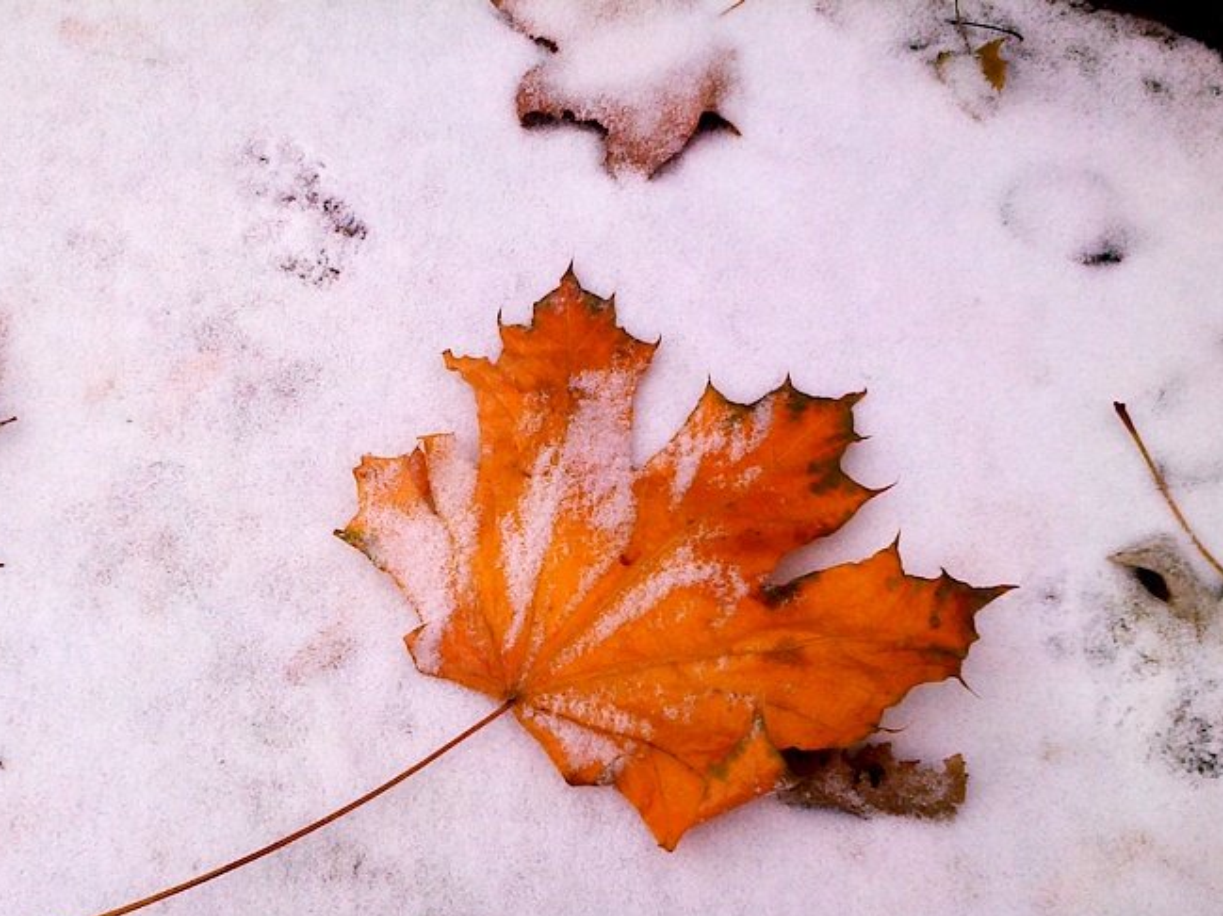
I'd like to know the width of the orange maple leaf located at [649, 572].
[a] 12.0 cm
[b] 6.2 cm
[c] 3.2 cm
a
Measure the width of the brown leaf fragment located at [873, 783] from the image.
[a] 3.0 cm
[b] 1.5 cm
b
